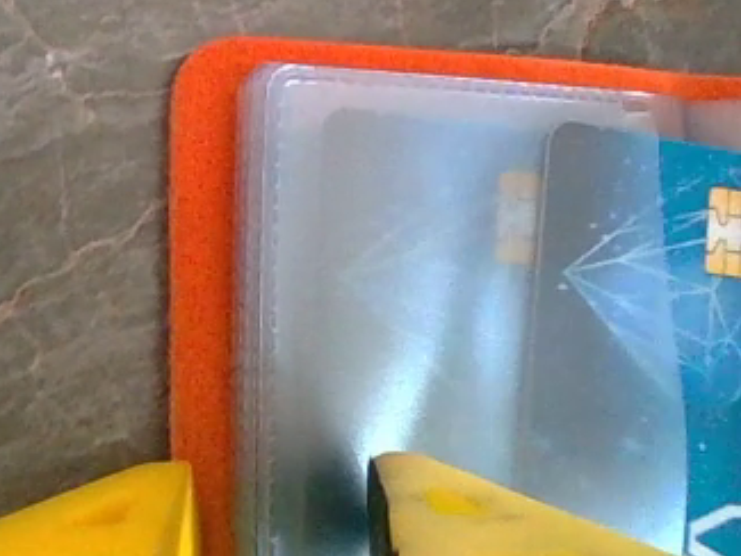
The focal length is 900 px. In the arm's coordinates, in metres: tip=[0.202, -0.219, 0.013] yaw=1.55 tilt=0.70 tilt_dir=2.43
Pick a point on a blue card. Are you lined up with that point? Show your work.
Blue card: at (712, 304)
Spot straight below the gripper: (289, 507)
Offset right in the picture ≈ 0.053 m
Offset up in the picture ≈ 0.019 m
Picture right, in the arm's axes = (cos(yaw), sin(yaw)) = (cos(1.55), sin(1.55)) = (0.021, 1.000)
Picture up, in the arm's axes = (-sin(yaw), cos(yaw)) = (-1.000, 0.021)
Move = offset right × picture right + offset up × picture up = 0.053 × (0.021, 1.000) + 0.019 × (-1.000, 0.021) = (-0.018, 0.053) m
Goal = tip + move = (0.202, -0.219) + (-0.018, 0.053) = (0.184, -0.166) m
Distance to move = √((-0.018)² + 0.053²) = 0.056 m
Lined up (within 0.02 m)? 0.056 ≥ 0.02, so no
